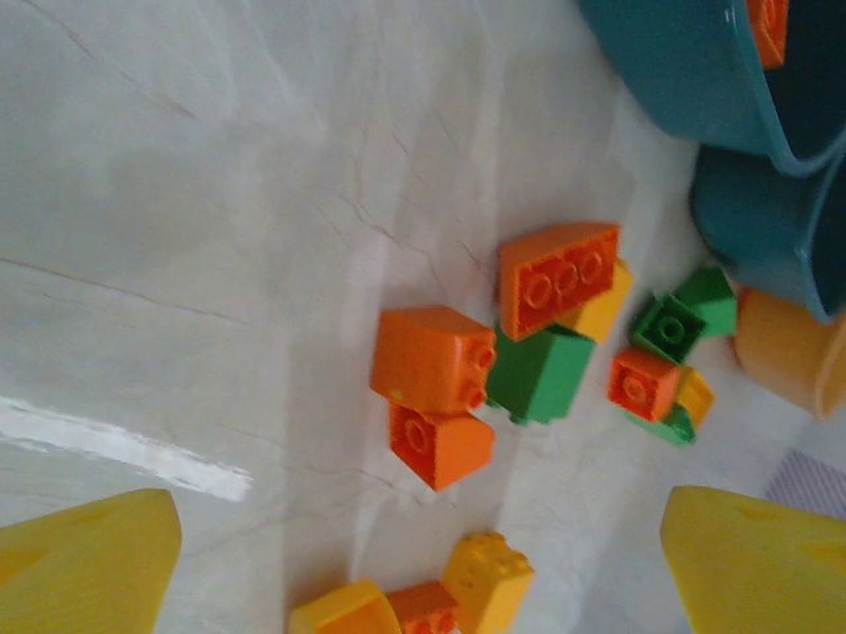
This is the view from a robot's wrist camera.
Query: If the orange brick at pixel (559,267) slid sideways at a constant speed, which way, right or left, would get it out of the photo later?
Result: left
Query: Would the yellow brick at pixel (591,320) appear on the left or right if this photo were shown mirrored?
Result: left
